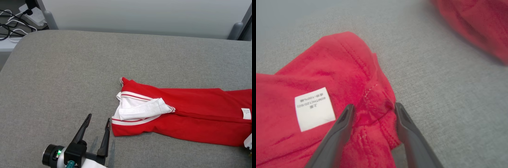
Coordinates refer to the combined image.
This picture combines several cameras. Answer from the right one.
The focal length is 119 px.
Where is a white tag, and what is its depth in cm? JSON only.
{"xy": [314, 108], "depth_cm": 9.6}
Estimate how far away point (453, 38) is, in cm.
12.5
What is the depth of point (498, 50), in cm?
9.8
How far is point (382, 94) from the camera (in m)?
0.094
